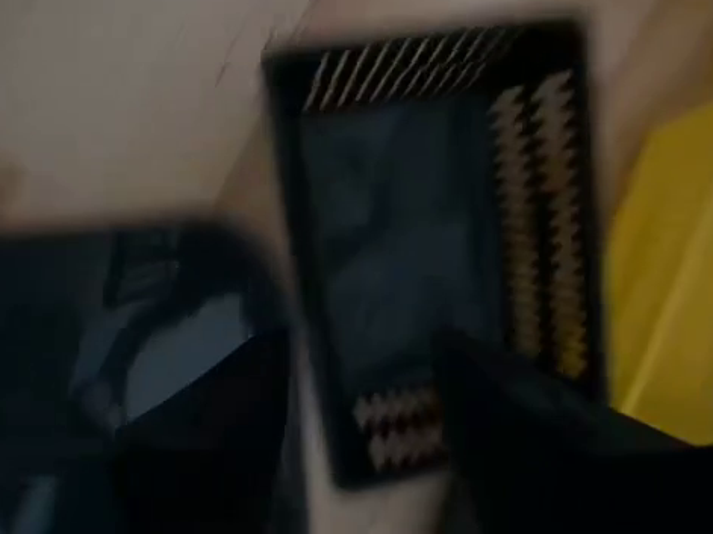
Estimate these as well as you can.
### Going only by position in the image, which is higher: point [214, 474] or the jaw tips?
The jaw tips

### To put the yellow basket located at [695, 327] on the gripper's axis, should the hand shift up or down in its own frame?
Down

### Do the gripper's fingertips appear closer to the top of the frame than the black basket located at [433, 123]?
No

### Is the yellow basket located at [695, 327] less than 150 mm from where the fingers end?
No

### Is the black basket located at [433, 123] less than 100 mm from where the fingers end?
No

